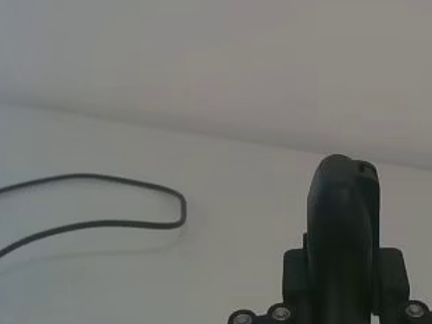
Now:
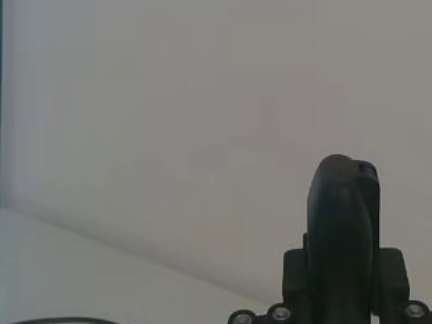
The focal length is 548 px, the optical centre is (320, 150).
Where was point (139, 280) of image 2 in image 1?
[121, 142]
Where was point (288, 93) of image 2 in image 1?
out of view
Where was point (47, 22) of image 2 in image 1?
out of view
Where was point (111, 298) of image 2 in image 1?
[95, 160]
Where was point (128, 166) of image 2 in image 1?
[87, 31]
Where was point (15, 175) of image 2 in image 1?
out of view
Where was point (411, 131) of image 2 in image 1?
out of view
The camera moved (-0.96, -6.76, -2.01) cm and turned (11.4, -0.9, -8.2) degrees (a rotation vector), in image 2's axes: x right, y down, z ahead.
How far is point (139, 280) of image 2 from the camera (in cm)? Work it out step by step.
In image 1: (121, 142)
Lens distortion: small
Corrected for the turn = (121, 142) rotated by (-11.4, 0.9, 8.2) degrees = (124, 223)
Parallax in y = 223 - 280 = -57 px
Pixels from centre = 223 - 150 = 73 px
Depth = (focal length * move down - pixels from centre * move ahead) / parallax = (548 * (-6.76) - 73 * (-2.01)) / (-57) = (-3704.48 - (-146.73)) / (-57) = -3557.75 / (-57) = 62.4 cm
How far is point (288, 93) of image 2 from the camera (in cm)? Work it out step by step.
In image 1: out of view, so can't triangulate
Depth: about 58.5 cm
